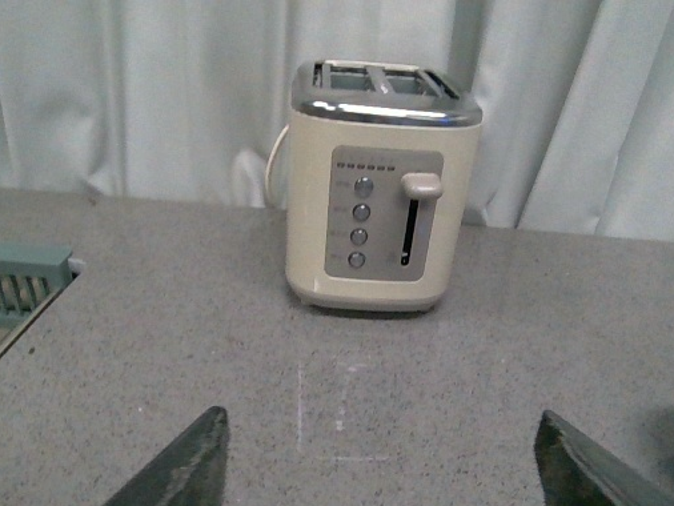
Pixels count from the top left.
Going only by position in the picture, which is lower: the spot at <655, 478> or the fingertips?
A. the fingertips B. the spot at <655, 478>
B
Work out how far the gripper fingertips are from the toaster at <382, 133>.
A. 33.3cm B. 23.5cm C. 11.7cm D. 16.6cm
A
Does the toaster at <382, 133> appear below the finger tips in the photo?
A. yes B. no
B
